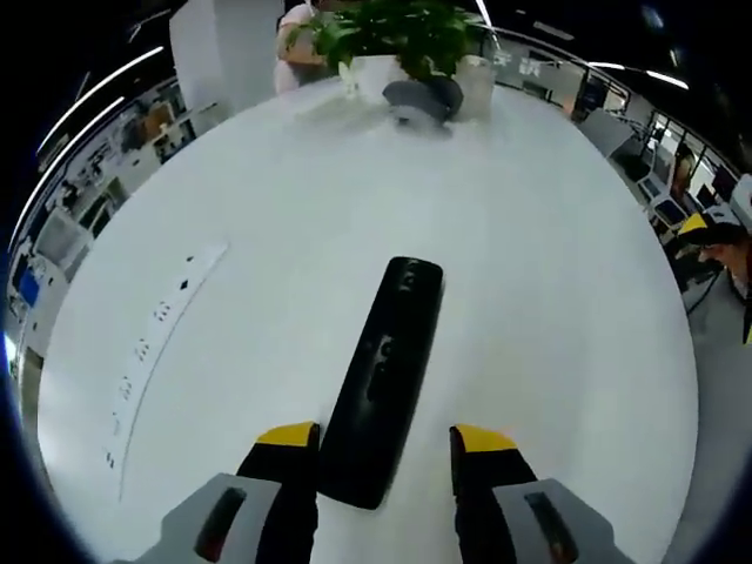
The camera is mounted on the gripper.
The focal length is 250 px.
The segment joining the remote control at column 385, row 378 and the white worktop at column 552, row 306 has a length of 14.6 centimeters.
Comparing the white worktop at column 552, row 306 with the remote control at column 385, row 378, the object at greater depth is the white worktop.
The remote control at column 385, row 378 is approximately 4.1 centimeters in width.
